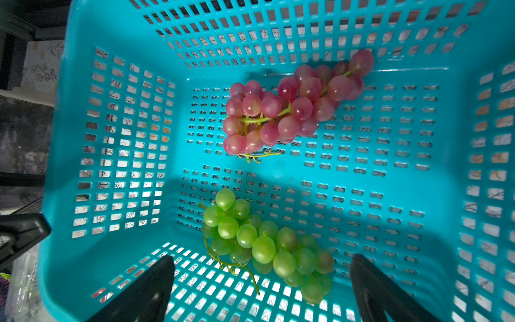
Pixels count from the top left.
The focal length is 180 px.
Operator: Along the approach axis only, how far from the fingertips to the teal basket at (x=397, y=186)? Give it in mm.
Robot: Approximately 71 millimetres.
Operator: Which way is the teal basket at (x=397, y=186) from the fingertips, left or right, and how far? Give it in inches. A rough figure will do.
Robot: Just about 5 inches to the right.
